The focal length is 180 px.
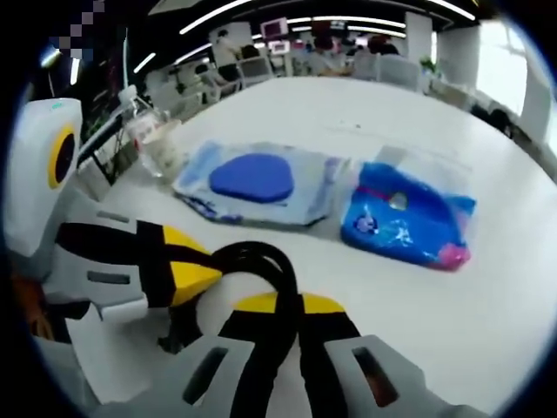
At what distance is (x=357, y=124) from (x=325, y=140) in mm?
91

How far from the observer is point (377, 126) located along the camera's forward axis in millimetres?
291

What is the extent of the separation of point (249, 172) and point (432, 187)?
0.20 m

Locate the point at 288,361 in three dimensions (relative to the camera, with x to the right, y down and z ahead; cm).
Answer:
(0.1, 10.5, 9.9)

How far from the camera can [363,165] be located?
0.460 ft

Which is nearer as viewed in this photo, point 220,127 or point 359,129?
point 359,129

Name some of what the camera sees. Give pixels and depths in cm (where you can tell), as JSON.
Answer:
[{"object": "wet wipes pack", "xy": [256, 183], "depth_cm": 19.8}, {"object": "plastic bottle", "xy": [144, 131], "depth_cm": 20.6}, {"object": "black cable", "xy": [260, 260]}, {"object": "blue snack bag", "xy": [410, 217], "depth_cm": 14.0}]

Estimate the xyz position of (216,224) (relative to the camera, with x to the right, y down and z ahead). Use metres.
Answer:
(-0.074, 0.012, 0.185)

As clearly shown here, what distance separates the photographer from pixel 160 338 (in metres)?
0.11

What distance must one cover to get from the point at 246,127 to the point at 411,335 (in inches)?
15.81

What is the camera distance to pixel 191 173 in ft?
0.76

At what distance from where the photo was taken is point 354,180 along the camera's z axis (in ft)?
0.52

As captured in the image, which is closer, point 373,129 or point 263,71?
point 373,129

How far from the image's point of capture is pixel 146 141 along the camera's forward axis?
207 mm

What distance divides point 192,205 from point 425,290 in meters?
0.25

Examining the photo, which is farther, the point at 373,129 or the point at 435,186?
the point at 373,129

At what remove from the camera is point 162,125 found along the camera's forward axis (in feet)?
0.75

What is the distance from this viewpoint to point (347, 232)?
14.7cm
